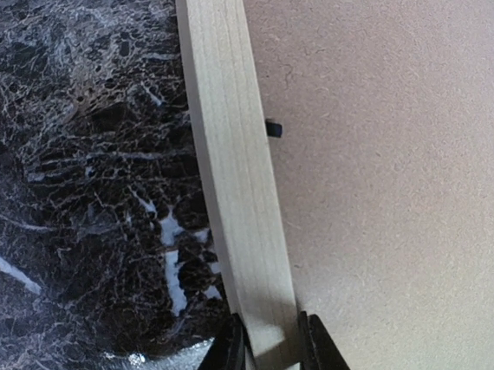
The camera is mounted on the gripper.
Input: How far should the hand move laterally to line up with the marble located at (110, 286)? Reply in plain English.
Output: Close to 58 millimeters left.
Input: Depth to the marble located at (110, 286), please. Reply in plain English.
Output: 91 millimeters.
